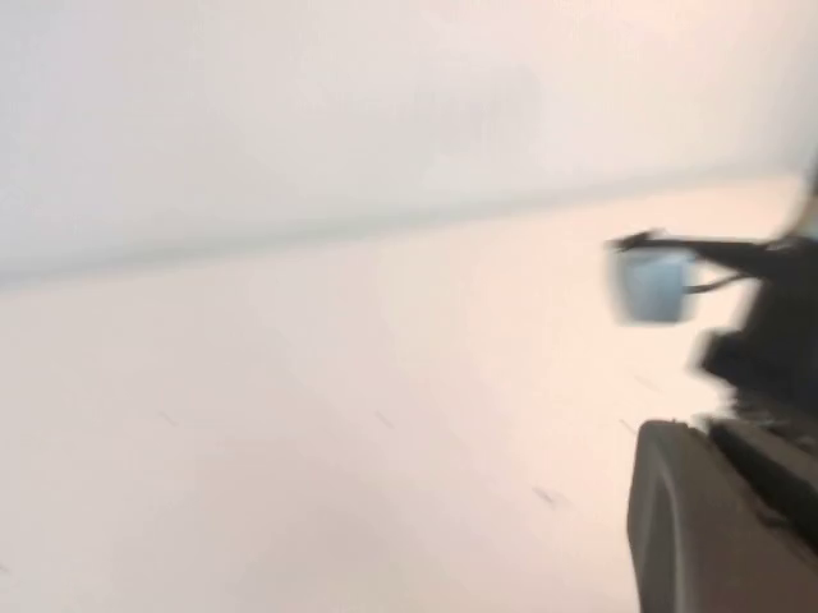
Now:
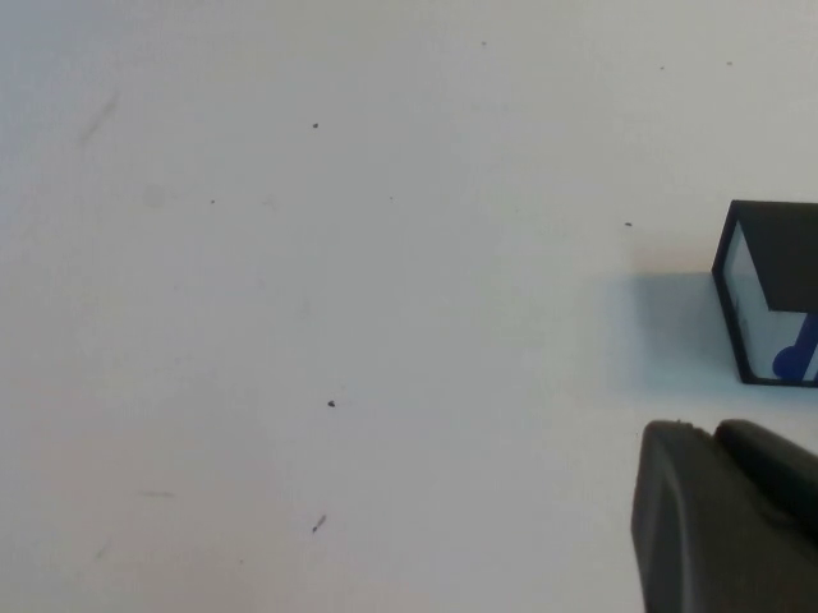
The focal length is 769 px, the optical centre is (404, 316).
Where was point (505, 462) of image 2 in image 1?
out of view
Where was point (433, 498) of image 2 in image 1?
out of view
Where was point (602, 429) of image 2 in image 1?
out of view
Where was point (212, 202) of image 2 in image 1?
out of view
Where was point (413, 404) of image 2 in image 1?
out of view
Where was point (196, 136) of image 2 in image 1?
out of view
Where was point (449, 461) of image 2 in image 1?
out of view
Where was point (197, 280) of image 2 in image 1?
out of view
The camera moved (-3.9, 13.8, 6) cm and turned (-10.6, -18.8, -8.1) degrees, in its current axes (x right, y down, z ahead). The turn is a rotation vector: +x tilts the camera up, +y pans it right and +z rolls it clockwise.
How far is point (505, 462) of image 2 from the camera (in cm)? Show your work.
Match in image 1: out of view, so can't triangulate
Depth by eye ≈ 30.4 cm
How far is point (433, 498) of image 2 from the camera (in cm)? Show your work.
Match in image 1: out of view, so can't triangulate
Depth by eye ≈ 29.5 cm
